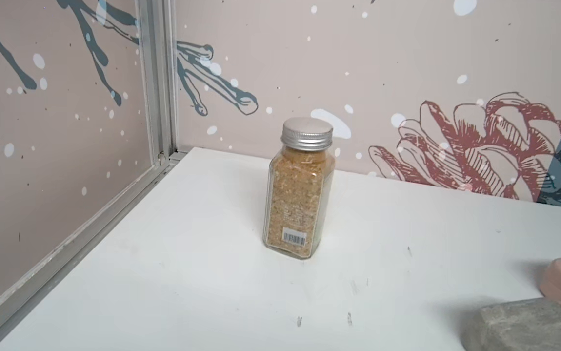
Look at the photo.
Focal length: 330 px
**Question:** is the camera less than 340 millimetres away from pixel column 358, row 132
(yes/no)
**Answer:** no

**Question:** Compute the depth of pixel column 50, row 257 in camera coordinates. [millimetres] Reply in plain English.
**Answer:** I'd say 333 millimetres.

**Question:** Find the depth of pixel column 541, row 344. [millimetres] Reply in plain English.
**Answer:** About 228 millimetres from the camera.

